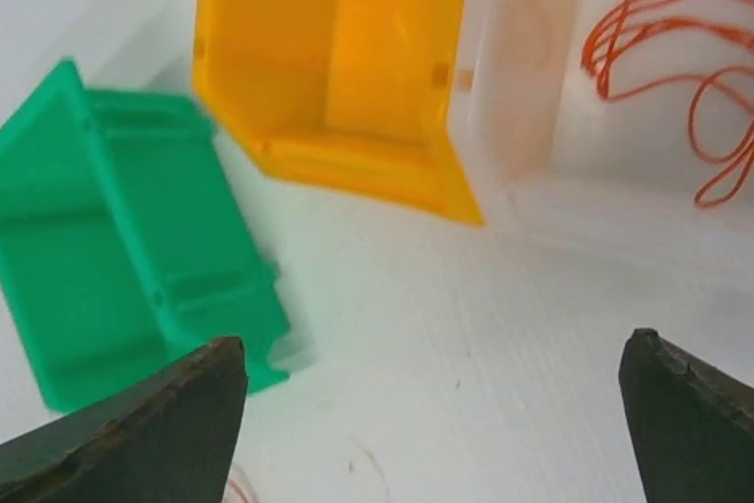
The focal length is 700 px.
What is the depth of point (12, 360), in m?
0.520
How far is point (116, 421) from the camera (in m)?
0.093
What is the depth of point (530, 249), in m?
0.309
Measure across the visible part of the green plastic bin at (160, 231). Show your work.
True size ≈ 13.3 cm
Edge pixels: (2, 287), (233, 197)
Size in pixels = √((233 - 2)² + (287 - 197)²) = 248 px
